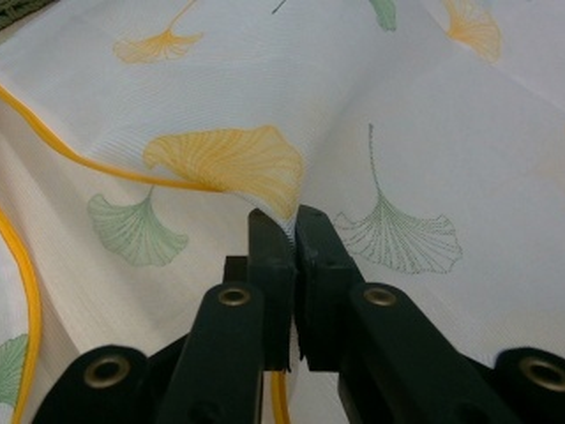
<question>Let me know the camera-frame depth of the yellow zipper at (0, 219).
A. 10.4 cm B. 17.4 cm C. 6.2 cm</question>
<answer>B.</answer>
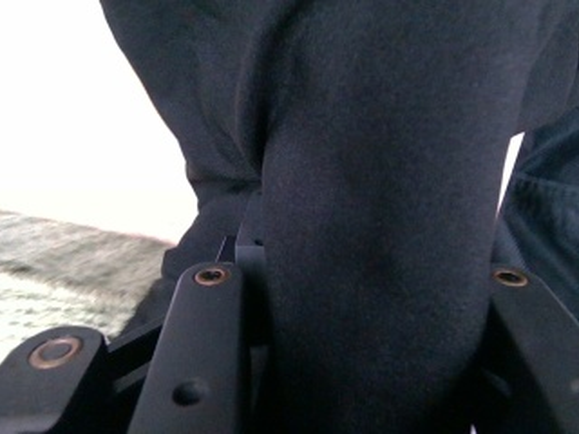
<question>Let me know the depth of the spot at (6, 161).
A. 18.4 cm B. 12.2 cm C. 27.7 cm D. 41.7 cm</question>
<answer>C.</answer>
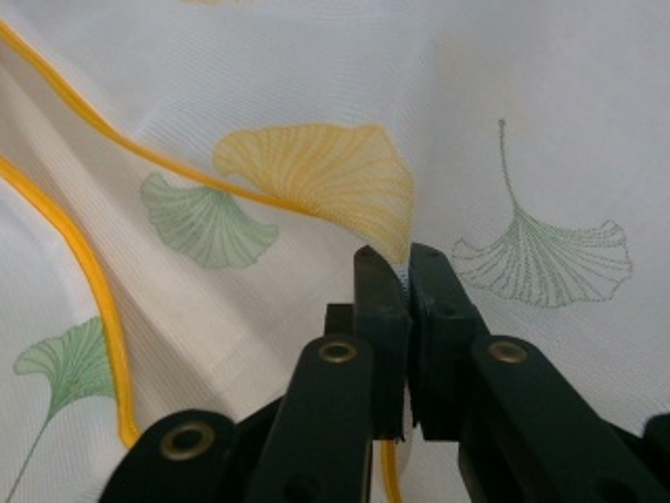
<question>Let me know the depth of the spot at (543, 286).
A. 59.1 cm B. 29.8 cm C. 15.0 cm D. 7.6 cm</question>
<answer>C.</answer>
